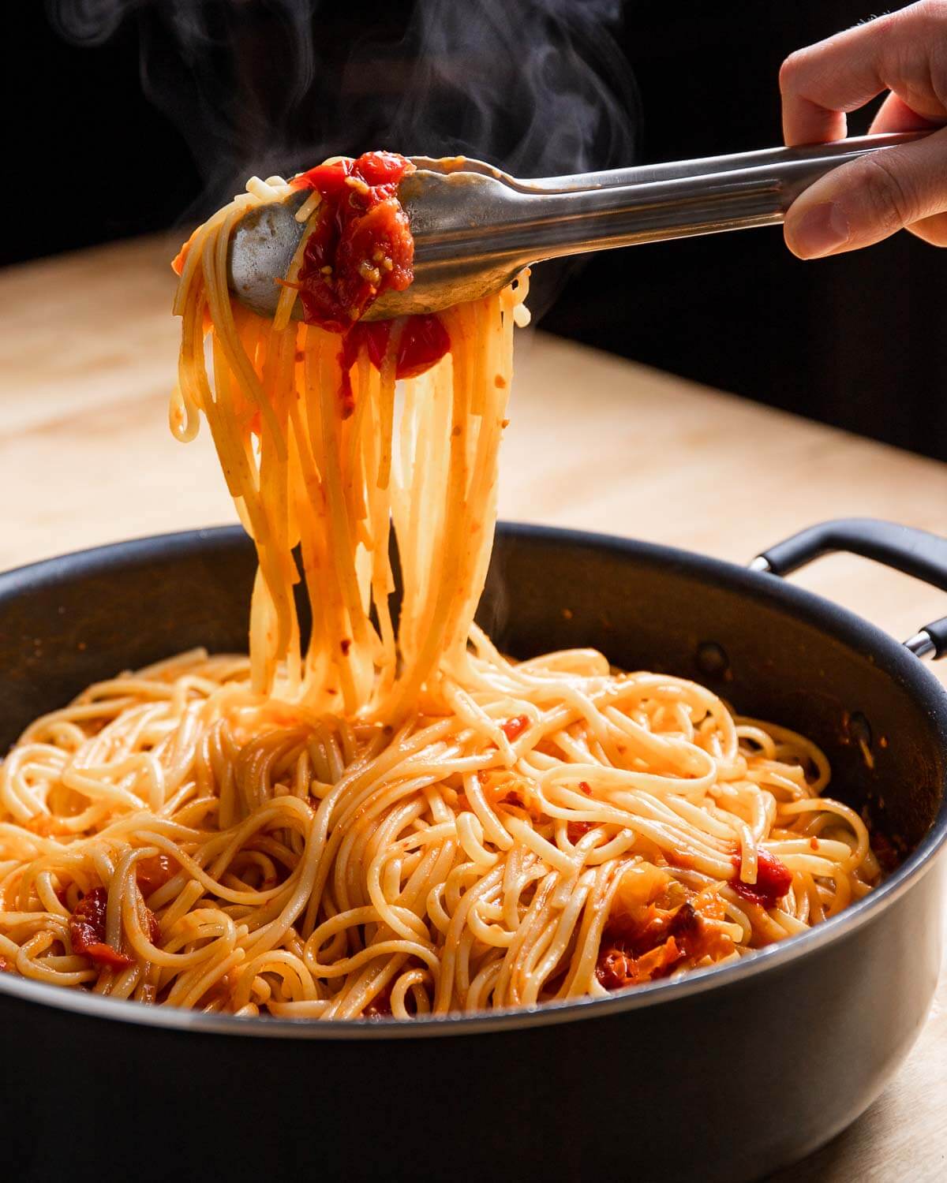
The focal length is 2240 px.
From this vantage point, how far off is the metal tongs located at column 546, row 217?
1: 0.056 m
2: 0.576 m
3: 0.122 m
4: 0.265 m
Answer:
2
